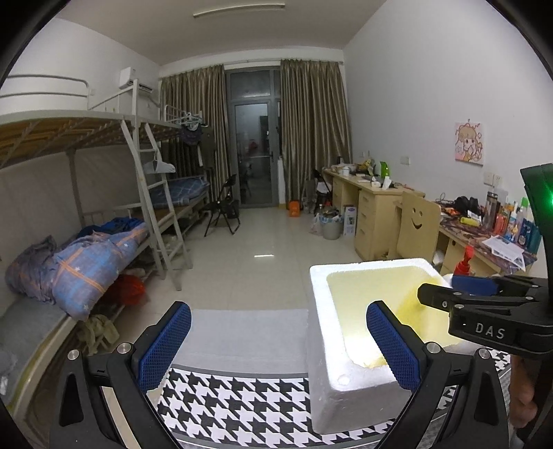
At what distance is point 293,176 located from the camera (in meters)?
3.53

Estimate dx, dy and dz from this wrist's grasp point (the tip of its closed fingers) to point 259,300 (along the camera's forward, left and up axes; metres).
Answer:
(1.454, 0.141, -0.427)

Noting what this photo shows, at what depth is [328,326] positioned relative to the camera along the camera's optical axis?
176mm

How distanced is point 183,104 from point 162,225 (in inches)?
102.29

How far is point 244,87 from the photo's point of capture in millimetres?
3047

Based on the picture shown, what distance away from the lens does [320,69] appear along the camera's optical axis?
9.125ft

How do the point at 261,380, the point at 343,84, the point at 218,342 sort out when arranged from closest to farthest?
the point at 261,380, the point at 218,342, the point at 343,84

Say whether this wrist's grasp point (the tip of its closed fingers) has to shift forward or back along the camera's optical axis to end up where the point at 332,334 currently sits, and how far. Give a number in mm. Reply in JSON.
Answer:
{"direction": "forward", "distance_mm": 36}

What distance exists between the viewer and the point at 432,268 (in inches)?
9.47

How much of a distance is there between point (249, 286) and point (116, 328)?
1178 millimetres

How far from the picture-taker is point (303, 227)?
2.94 meters

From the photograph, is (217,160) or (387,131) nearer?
(387,131)

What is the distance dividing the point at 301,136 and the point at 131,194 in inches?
112.29

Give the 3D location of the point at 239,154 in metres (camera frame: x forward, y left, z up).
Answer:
(3.563, 0.691, 1.547)

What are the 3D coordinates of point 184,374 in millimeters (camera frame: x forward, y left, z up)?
(273, 153, -219)

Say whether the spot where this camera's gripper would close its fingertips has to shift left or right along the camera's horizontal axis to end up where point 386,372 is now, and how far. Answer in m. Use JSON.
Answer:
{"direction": "right", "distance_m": 0.082}

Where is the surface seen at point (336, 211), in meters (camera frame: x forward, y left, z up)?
(2.515, -0.705, 0.347)

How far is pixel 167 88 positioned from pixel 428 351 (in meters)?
4.44

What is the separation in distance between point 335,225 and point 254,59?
10.341 feet

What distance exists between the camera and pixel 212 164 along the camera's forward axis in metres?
3.27

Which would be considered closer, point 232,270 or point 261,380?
point 261,380

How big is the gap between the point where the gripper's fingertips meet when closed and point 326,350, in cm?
6.9

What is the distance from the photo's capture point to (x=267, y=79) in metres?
3.00

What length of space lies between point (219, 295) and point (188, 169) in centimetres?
269.0

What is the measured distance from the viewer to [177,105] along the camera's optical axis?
2.94 meters

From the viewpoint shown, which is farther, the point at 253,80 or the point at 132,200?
the point at 253,80

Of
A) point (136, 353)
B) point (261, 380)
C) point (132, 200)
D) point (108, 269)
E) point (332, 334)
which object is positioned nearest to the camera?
point (136, 353)
